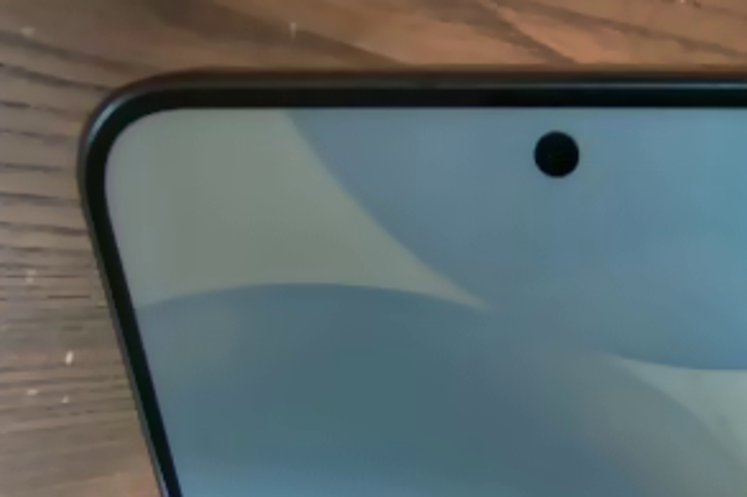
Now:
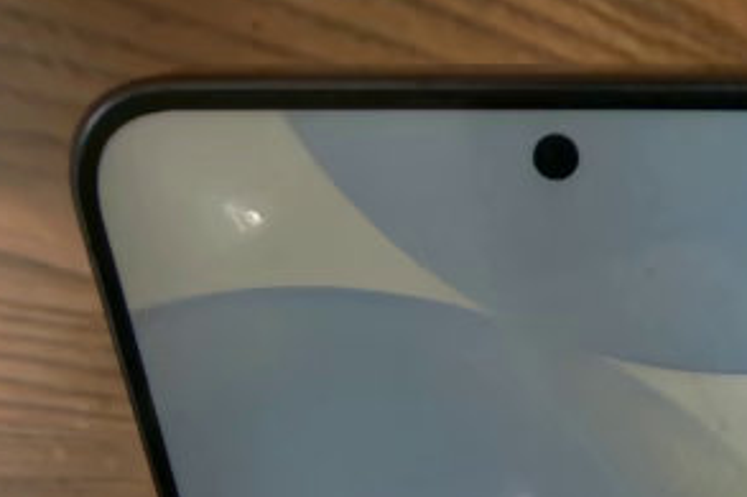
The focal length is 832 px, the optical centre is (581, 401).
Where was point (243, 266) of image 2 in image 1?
moved
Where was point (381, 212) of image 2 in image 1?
moved
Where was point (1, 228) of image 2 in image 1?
[317, 1]
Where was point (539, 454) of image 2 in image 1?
moved
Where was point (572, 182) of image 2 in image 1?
moved
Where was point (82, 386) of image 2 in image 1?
hidden
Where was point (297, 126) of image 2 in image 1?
moved
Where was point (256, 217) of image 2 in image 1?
moved
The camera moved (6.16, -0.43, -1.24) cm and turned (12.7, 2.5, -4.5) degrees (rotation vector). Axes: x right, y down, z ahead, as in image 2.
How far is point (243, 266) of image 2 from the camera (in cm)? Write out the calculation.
Same point in image 1: it moved, so can't triangulate
Depth ≈ 6.5 cm
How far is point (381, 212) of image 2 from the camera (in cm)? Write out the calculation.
Same point in image 1: it moved, so can't triangulate
Depth ≈ 6.3 cm
